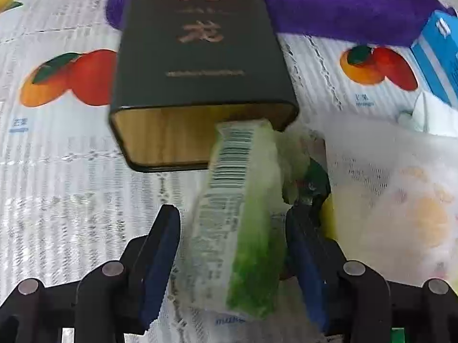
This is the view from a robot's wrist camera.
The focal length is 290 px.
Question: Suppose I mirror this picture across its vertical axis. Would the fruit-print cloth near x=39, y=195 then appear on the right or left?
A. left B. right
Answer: B

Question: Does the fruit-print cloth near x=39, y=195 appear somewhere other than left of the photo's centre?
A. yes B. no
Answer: B

